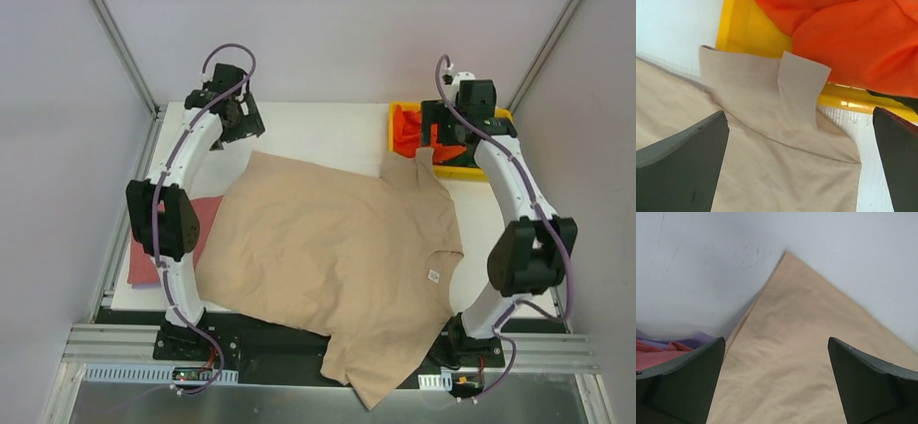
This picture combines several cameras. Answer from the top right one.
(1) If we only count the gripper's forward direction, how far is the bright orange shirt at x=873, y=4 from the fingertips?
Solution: 5.5 in.
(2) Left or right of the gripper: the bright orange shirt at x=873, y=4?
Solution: Right.
